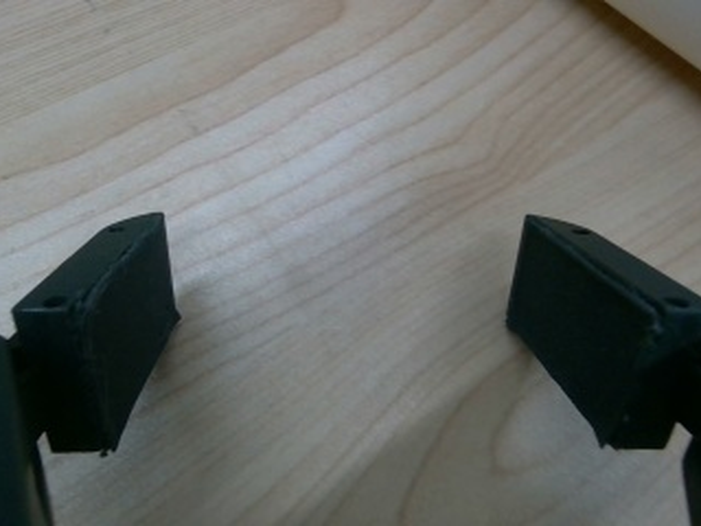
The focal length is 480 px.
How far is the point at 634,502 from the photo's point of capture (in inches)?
4.03

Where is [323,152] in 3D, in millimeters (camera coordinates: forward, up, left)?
(128, 30, 8)

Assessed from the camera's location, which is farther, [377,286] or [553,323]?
[377,286]

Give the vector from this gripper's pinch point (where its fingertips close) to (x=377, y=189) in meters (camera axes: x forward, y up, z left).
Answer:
(0.018, 0.015, -0.010)

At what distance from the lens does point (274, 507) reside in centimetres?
9.5

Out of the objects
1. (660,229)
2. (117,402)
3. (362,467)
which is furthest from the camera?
(660,229)

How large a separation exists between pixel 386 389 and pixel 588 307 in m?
0.045

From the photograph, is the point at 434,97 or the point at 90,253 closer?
the point at 90,253

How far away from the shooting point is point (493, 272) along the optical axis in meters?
0.119

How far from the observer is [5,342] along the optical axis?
0.211ft

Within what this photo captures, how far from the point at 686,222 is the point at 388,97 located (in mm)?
85

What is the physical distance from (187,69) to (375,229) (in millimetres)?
73

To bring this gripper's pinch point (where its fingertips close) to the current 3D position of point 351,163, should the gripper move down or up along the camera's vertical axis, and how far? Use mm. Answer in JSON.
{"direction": "up", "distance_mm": 22}

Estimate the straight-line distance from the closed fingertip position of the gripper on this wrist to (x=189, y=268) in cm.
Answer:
3.6

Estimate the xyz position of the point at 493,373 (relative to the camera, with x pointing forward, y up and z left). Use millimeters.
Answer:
(110, -25, -32)

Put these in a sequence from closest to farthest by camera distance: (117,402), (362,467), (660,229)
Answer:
1. (117,402)
2. (362,467)
3. (660,229)

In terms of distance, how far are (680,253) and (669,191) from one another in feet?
0.061

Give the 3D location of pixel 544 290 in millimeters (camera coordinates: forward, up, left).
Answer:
(93, -5, -36)

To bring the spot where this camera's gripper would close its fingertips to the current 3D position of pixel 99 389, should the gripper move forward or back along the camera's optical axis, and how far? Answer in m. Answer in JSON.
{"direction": "back", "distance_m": 0.040}

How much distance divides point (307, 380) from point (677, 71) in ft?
0.480

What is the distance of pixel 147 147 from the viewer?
0.124 metres

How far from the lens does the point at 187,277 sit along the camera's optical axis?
11.1 cm

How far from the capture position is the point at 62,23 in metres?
0.139

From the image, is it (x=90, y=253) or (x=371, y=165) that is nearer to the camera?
(x=90, y=253)

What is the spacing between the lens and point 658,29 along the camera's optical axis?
0.475 feet

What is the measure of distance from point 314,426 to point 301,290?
3.1 cm

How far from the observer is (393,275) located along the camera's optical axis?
117 millimetres
